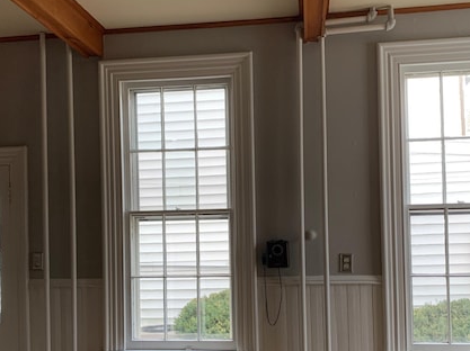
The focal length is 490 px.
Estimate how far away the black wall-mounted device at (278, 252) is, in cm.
294.5
